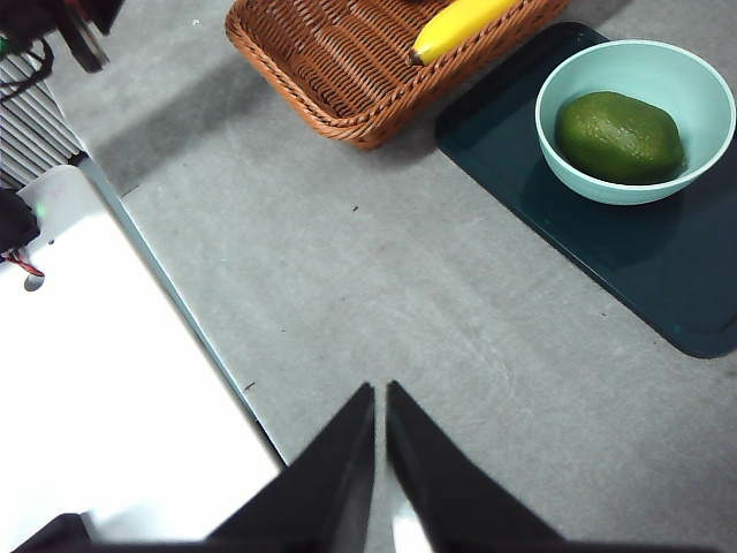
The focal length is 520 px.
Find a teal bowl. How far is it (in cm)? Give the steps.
Location: (690, 82)
Edges: (609, 41), (662, 199)
Span in pixels = sqrt((662 - 609)^2 + (199 - 41)^2) = 167 px
Real span: about 11.7 cm
Distance = focal length * real span / span in pixels = 520 * 11.7 / 167 = 36.4 cm
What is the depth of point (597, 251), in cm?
36.5
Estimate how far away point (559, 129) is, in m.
0.369
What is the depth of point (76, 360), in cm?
41.1
